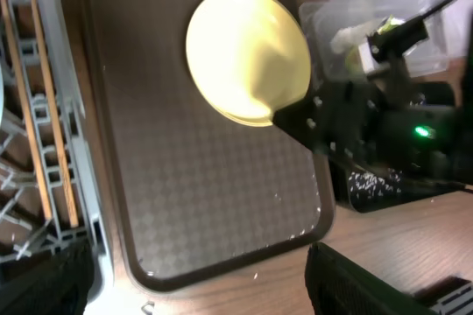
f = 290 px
For the dark brown serving tray at (x=223, y=187) versus the yellow plate at (x=247, y=48) in the camera frame, the vertical direction is down.
Best lateral move for the gripper to clear the dark brown serving tray at (x=223, y=187): left.
The yellow plate at (x=247, y=48) is out of line with the gripper, and to fix that it must be moved in the image to the left.
